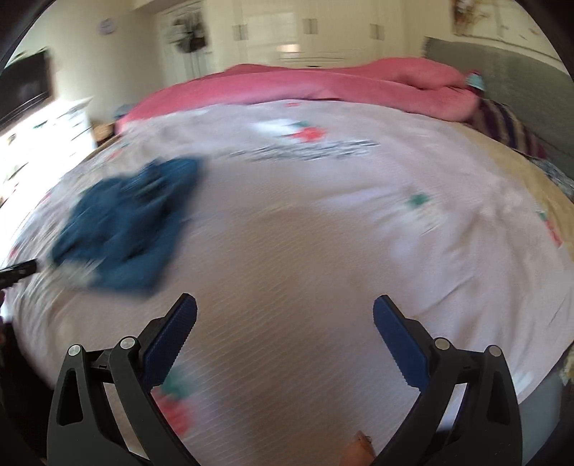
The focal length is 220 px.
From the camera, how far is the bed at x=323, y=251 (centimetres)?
17.2 centimetres
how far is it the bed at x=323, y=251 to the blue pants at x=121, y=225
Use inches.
7.1 inches
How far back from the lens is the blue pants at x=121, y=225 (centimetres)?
15.8 centimetres
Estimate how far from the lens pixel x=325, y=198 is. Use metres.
0.223 metres
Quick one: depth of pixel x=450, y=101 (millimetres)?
587 millimetres
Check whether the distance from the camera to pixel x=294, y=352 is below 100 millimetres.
No
